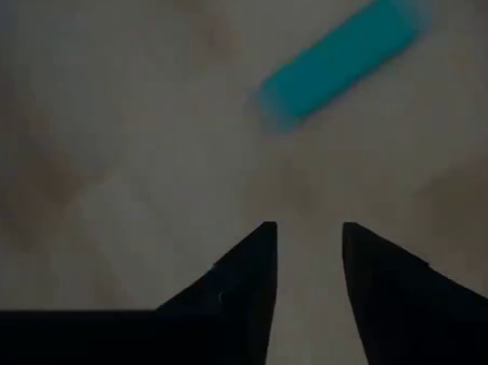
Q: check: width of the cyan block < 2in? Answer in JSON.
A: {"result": true}
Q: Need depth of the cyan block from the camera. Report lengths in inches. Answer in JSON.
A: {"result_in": 6.3}
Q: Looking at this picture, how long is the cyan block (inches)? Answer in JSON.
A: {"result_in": 3.6}
